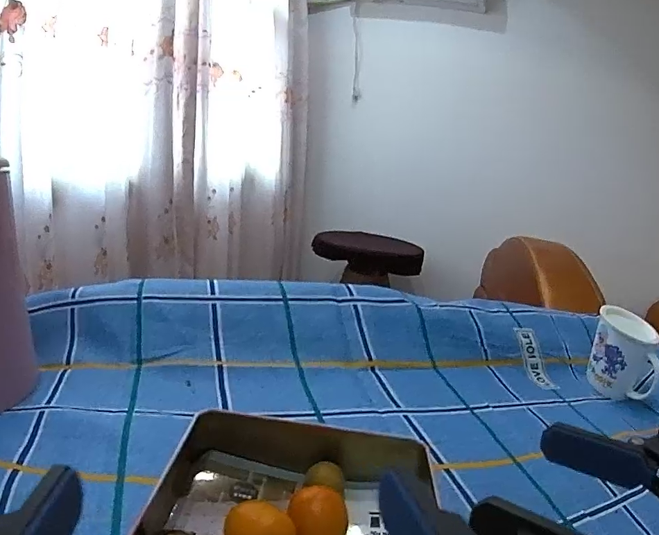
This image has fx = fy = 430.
<question>How far are the spot at [281, 317] and the spot at [253, 437] from each other?
A) 0.6 feet B) 1.3 feet</question>
<answer>A</answer>
<question>Which is the more faraway one, the spot at [413, 62] or the spot at [253, 437]?
A) the spot at [253, 437] B) the spot at [413, 62]</question>
<answer>B</answer>
<question>Give the depth of the spot at [534, 119] relative to the camera.
A) 15.3 feet B) 7.5 feet</question>
<answer>B</answer>
<question>Looking at this photo, what's the depth of the spot at [496, 327]?
A) 0.5 feet B) 1.7 feet C) 0.9 feet D) 3.0 feet</question>
<answer>B</answer>
<question>how far away is the spot at [281, 317] from the camera in this shot
A) 1.4 feet B) 3.1 feet</question>
<answer>A</answer>
<question>Say the depth of the spot at [444, 252].
A) 55.7 feet B) 29.8 feet C) 15.9 feet D) 8.5 feet</question>
<answer>D</answer>
